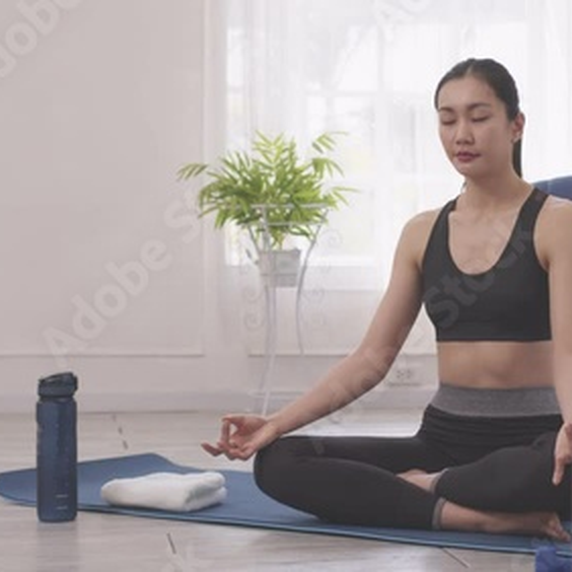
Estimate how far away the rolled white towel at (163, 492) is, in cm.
272.9
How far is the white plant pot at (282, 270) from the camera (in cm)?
501.2
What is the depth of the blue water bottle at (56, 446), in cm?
252.5
